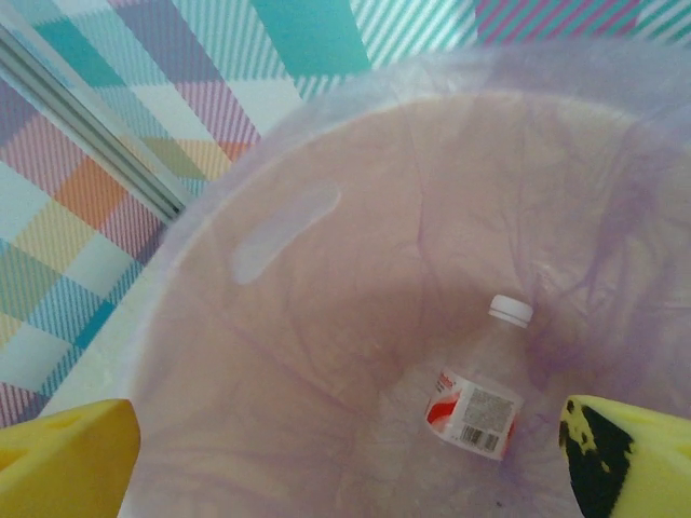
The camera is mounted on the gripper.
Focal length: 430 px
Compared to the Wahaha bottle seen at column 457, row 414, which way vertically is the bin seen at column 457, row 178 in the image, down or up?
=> up
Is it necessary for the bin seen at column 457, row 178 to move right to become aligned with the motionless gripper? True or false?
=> false
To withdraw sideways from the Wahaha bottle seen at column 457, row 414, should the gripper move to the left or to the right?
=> left
